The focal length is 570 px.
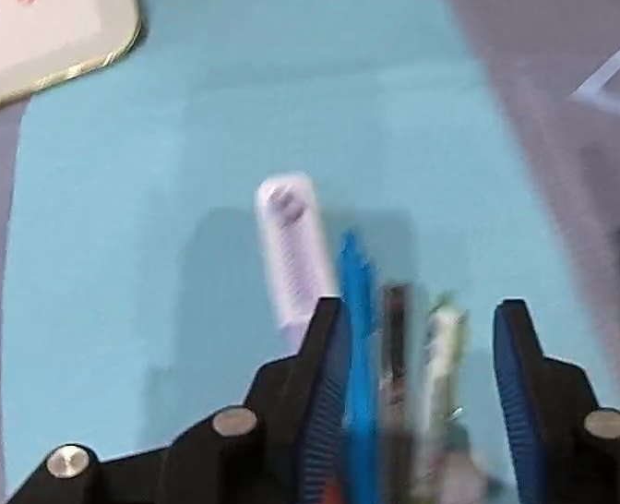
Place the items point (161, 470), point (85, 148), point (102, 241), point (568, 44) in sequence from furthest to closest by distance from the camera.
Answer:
point (568, 44) → point (85, 148) → point (102, 241) → point (161, 470)

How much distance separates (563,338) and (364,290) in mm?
85

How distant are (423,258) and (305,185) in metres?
0.058

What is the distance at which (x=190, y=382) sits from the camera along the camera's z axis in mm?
213

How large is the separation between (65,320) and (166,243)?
2.21 inches

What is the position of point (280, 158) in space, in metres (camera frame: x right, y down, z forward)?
(-0.014, -0.043, 0.260)

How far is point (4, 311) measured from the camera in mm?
224

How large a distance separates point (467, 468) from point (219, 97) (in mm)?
205

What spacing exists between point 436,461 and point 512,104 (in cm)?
18.6

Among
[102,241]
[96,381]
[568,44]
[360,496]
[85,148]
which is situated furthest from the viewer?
[568,44]

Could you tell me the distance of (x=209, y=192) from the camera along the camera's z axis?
0.252 m

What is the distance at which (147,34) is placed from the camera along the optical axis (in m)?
0.301

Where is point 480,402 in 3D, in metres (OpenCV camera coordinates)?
(0.063, 0.059, 0.206)

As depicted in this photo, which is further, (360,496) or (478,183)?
(478,183)

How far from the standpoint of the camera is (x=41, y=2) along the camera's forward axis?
254 millimetres

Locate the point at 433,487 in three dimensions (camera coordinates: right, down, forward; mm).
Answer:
(39, 84, 184)

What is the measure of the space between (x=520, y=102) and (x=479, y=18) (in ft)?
0.233

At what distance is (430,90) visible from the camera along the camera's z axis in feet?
0.915

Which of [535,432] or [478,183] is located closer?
[535,432]

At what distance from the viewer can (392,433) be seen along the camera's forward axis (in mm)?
193

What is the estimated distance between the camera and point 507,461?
0.194 meters

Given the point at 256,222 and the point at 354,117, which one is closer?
the point at 256,222

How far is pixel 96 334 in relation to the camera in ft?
0.726
